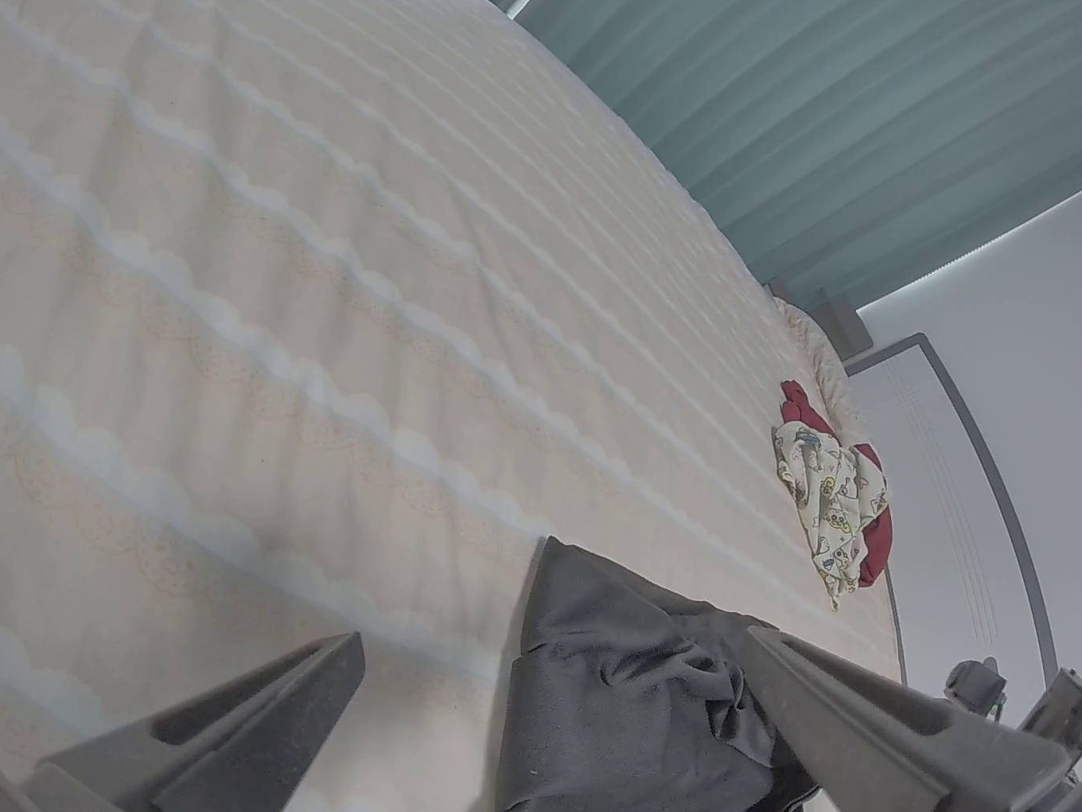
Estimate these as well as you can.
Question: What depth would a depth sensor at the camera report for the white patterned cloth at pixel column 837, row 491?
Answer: It's roughly 59.9 centimetres from the lens.

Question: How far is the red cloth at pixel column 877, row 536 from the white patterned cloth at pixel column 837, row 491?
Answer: Roughly 18.9 centimetres in a straight line.

